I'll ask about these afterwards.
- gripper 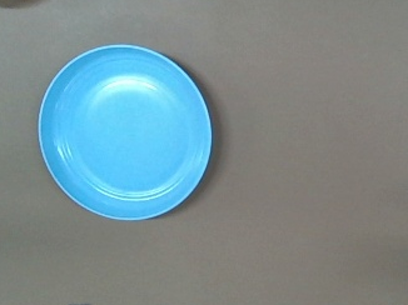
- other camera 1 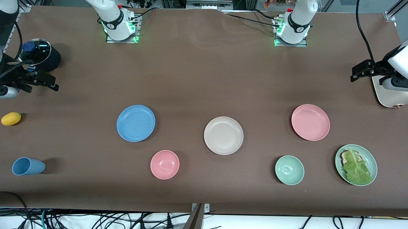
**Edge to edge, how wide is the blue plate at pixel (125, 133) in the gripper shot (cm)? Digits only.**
20.1

